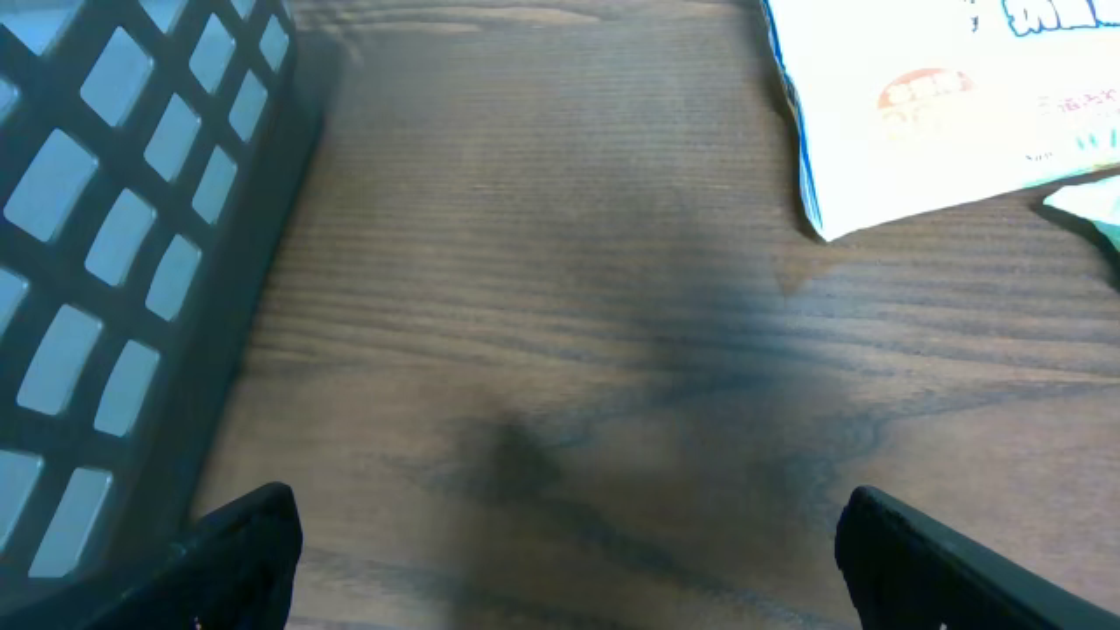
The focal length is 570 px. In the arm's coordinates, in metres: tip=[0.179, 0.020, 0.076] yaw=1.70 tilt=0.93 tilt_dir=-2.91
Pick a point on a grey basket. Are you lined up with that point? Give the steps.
Grey basket: at (158, 128)
Where the gripper would land if lowered vertically: (598, 555)
Gap right in the image ≈ -0.117 m
Gap up in the image ≈ 0.106 m
Image right, in the arm's axes = (cos(yaw), sin(yaw)) = (cos(1.70), sin(1.70)) = (-0.129, 0.992)
Image up, in the arm's axes = (-sin(yaw), cos(yaw)) = (-0.992, -0.129)
Move = gap right * image right + gap up * image up = -0.117 * (-0.129, 0.992) + 0.106 * (-0.992, -0.129) = (-0.090, -0.130) m
Target = tip + move = (0.179, 0.020) + (-0.090, -0.130) = (0.089, -0.110) m
Distance to move = sqrt((-0.090)^2 + (-0.130)^2) = 0.158 m
Lined up (within 0.02 m)? 0.158 >= 0.02, so no
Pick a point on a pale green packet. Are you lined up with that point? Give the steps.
Pale green packet: at (1091, 200)
Where the gripper would land if lowered vertically: (598, 555)
Gap right in the image ≈ 0.166 m
Gap up in the image ≈ 0.106 m
Image right, in the arm's axes = (cos(yaw), sin(yaw)) = (cos(1.70), sin(1.70)) = (-0.129, 0.992)
Image up, in the arm's axes = (-sin(yaw), cos(yaw)) = (-0.992, -0.129)
Move = gap right * image right + gap up * image up = 0.166 * (-0.129, 0.992) + 0.106 * (-0.992, -0.129) = (-0.127, 0.151) m
Target = tip + move = (0.179, 0.020) + (-0.127, 0.151) = (0.052, 0.171) m
Distance to move = sqrt((-0.127)^2 + 0.151^2) = 0.197 m
Lined up (within 0.02 m)? 0.197 >= 0.02, so no
